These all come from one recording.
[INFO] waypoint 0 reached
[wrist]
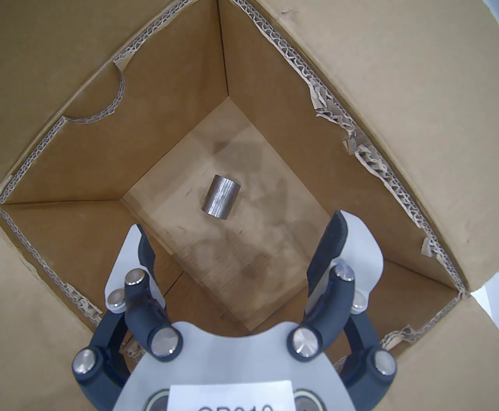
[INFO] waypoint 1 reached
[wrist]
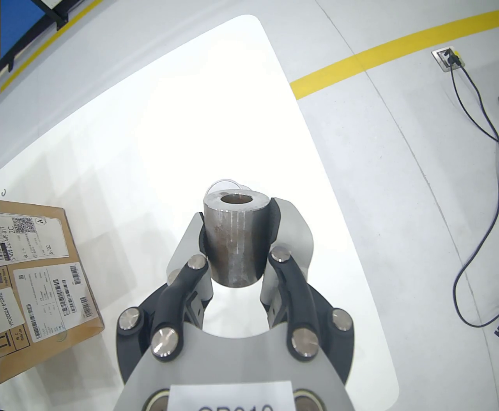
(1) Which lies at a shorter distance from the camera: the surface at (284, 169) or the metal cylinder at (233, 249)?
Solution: the metal cylinder at (233, 249)
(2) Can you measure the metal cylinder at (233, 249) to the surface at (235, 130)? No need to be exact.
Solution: 217mm
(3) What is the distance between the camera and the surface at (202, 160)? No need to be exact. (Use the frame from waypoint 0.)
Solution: 267mm
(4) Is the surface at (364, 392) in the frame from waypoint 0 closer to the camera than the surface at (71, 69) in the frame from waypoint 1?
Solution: yep
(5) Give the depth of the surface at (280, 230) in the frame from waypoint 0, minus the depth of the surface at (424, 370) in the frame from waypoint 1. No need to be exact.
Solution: -286mm
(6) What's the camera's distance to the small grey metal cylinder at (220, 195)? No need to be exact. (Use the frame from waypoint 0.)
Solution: 243mm
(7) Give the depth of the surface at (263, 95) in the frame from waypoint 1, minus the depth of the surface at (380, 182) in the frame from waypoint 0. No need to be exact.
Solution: 129mm
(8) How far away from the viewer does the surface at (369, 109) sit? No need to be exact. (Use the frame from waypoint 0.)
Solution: 116mm
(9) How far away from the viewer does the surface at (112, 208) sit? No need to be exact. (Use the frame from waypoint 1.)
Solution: 311mm
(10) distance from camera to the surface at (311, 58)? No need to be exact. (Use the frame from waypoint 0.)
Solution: 113mm
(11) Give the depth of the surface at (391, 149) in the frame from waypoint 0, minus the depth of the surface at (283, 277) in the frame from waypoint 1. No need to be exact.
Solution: 42mm
